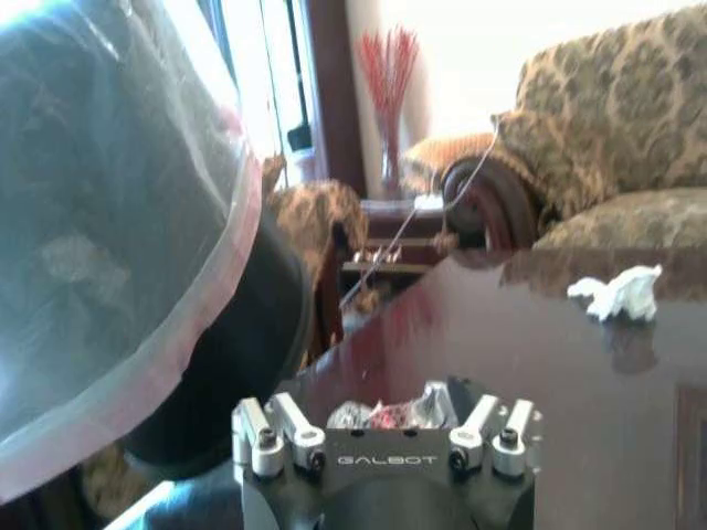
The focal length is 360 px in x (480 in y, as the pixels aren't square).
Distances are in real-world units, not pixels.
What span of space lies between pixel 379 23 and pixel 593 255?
81.07 inches

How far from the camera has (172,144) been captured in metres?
0.216

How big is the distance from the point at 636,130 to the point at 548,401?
4.772ft

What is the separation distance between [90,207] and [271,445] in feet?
0.520

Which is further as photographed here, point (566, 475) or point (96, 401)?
point (566, 475)

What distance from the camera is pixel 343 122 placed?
2.426 metres

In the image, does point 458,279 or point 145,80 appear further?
point 458,279

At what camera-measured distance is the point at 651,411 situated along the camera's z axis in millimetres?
301

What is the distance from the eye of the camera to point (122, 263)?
0.678ft

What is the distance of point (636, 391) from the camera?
1.065ft

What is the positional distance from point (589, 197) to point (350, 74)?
1.721 metres

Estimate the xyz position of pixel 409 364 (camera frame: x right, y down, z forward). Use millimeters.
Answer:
(63, 88, 444)

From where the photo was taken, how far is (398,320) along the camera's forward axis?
22.60 inches

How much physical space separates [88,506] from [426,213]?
1.225 meters

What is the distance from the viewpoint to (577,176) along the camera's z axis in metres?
1.220

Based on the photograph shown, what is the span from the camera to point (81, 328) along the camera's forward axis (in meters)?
0.197

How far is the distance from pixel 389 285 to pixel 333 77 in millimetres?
1242

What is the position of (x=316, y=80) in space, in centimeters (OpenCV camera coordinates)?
(-25.9, -88.1, 222.4)

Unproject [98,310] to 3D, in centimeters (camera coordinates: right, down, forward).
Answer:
(-14.6, 1.7, 20.0)

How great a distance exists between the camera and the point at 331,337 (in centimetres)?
109.6

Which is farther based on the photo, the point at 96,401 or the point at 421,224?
the point at 421,224

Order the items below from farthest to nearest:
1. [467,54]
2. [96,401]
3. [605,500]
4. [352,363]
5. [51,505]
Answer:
1. [467,54]
2. [51,505]
3. [352,363]
4. [605,500]
5. [96,401]

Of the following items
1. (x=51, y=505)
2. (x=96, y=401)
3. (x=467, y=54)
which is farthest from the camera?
(x=467, y=54)
